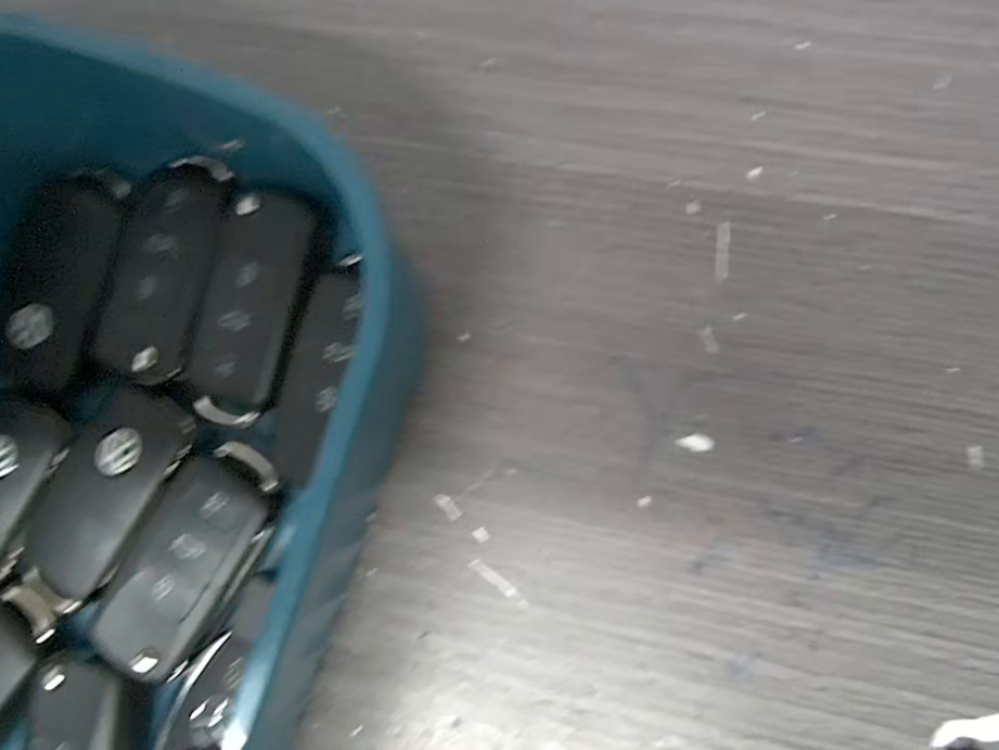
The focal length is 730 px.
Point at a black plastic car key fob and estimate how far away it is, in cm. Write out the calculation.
Pixel: (130, 445)
Endpoints: (59, 466), (140, 517)
Size in pixels = √((140 − 59)² + (517 − 466)²) = 96 px
Physical size ≈ 3.1 cm
Depth = focal length × physical size / size in pixels = 730 × 3.1 / 96 = 23.6 cm
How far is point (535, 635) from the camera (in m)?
0.22
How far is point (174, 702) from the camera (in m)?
0.22
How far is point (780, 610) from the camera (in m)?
0.21
